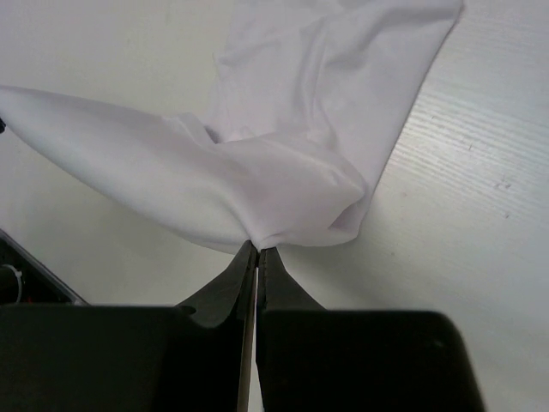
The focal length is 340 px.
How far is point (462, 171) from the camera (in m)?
0.269
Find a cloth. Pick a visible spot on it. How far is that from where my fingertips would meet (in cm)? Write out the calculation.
Where the fingertips would meet: pixel (260, 248), depth: about 14.9 cm
Cloth: pixel (274, 236), depth: about 13.7 cm
Forward = object depth - fingertip depth = 13.7 - 14.9 = -1.2 cm
Right of the fingertips: about 0.6 cm
Down from the fingertips: about -0.6 cm
Straight-line distance = sqrt(forward^2 + right^2 + down^2) = sqrt((-1.2)^2 + 0.6^2 + (-0.6)^2) = 1.5 cm
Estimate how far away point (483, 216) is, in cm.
26.4
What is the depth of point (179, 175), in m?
0.156
